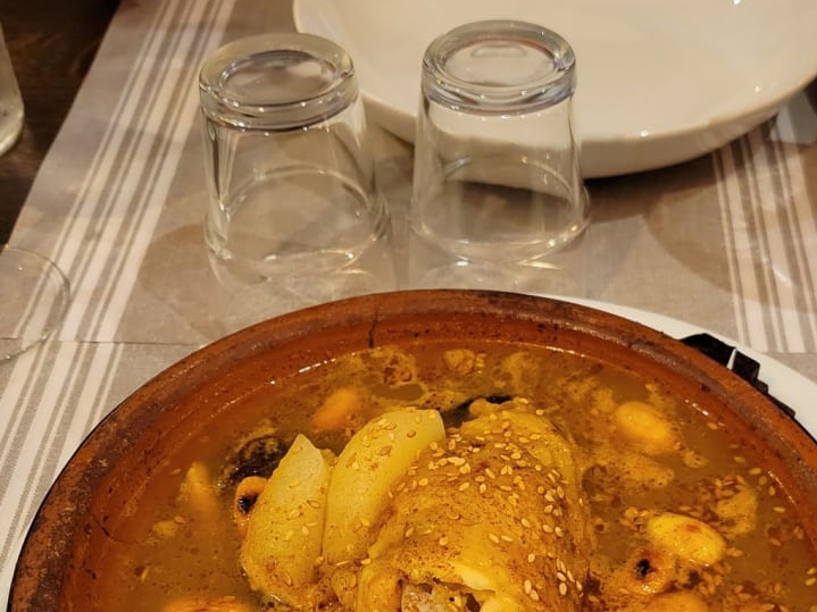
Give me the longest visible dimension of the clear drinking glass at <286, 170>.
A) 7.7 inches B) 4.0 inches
B) 4.0 inches
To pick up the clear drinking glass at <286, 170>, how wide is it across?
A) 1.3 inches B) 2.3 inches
B) 2.3 inches
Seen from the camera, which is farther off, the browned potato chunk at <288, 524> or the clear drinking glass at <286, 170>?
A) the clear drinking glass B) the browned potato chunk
A) the clear drinking glass
